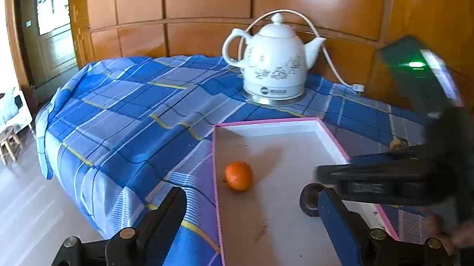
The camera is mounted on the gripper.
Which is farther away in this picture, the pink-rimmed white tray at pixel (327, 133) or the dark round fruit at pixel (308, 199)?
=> pink-rimmed white tray
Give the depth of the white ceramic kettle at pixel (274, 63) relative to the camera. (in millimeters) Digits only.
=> 430
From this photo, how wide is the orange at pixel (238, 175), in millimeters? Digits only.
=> 36
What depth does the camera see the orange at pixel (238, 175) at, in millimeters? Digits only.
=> 260
